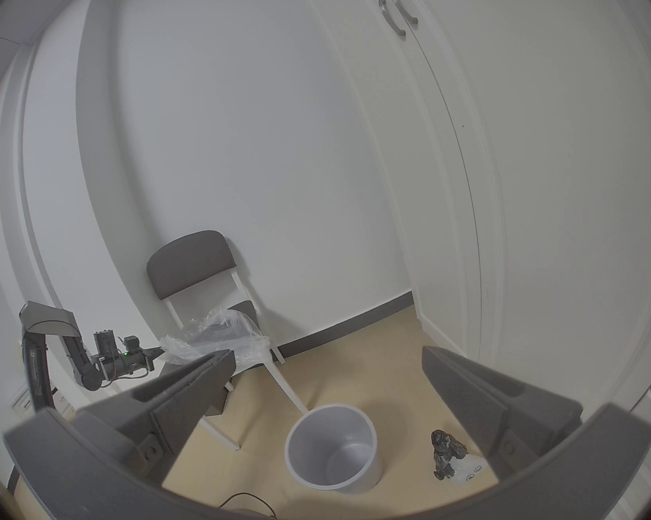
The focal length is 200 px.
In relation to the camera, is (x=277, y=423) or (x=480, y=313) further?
(x=277, y=423)

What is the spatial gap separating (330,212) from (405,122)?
1.733ft

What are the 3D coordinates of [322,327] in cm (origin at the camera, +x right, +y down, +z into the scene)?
(-1.4, 35.6, 105.5)

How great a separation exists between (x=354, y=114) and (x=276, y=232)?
0.65 m

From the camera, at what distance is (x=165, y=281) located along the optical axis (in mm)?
727

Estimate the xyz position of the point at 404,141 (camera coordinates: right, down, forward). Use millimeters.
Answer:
(203, -300, 452)

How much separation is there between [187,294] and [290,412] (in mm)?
723

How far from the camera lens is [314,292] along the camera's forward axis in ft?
3.25

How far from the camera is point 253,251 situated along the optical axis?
890 mm

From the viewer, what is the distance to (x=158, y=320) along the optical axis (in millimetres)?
702

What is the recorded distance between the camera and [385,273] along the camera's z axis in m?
1.02

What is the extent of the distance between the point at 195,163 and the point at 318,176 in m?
0.55

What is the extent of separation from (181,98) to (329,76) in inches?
26.97

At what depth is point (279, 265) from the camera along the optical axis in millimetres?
928

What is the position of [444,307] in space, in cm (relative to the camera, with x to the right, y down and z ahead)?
(38.8, 15.9, 60.3)

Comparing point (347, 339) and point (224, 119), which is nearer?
point (224, 119)

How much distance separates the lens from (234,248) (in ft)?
2.87

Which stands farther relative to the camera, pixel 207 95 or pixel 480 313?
pixel 207 95

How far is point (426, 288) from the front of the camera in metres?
0.68

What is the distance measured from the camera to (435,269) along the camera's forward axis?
0.57m

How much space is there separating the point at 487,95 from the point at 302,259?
852 millimetres
